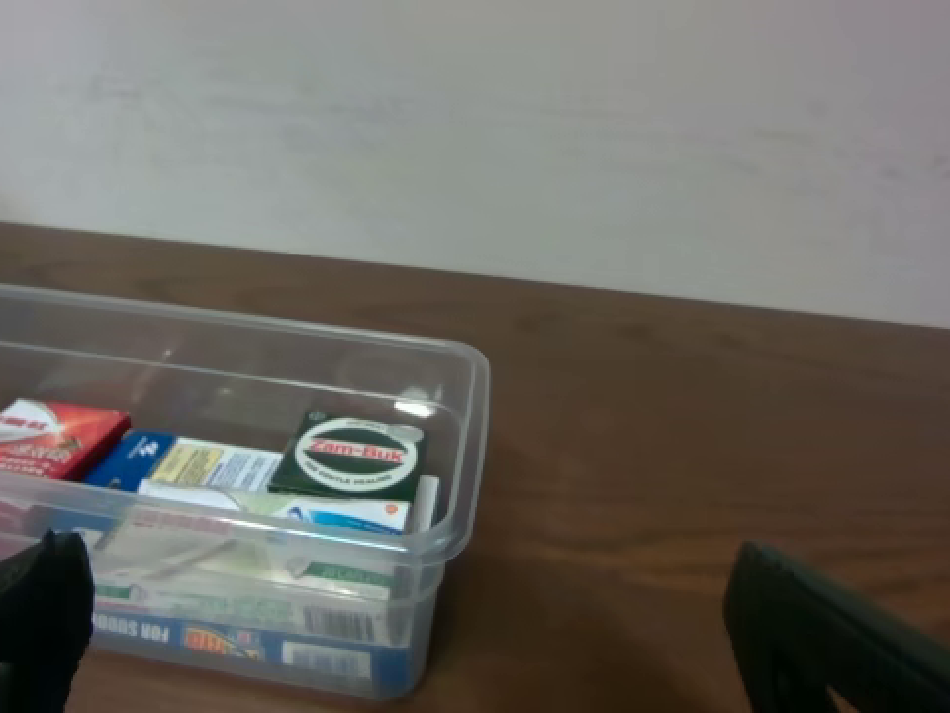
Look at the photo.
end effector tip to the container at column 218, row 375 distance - 0.268 m.
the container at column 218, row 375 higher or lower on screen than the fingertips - Higher.
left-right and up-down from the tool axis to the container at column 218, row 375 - 0.102 m left, then 0.081 m down.
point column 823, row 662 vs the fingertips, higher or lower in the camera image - Lower.
